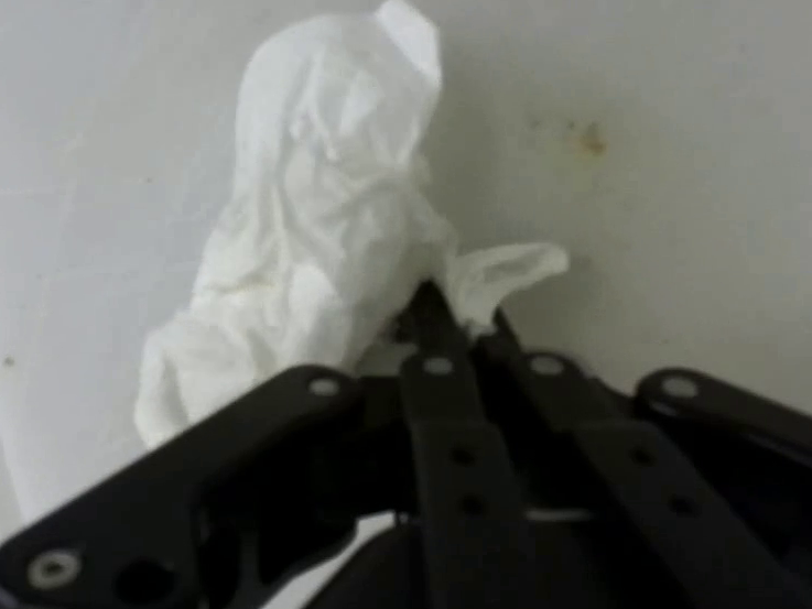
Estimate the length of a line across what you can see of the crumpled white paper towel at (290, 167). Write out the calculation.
Actual span: about 6.1 cm
Edge pixels: (251, 57), (359, 361)
Span in the image = sqrt((359 - 251)^2 + (361 - 57)^2) = 323 px
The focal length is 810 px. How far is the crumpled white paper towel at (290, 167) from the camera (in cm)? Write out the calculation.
Depth = focal length * actual span / span in the image = 810 * 6.1 / 323 = 15.3 cm
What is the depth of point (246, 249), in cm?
15.7
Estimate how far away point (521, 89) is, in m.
0.158
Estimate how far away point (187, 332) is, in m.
0.163
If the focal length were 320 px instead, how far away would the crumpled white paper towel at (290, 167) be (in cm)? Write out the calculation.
Depth = focal length * actual span / span in the image = 320 * 6.1 / 323 = 6.0 cm
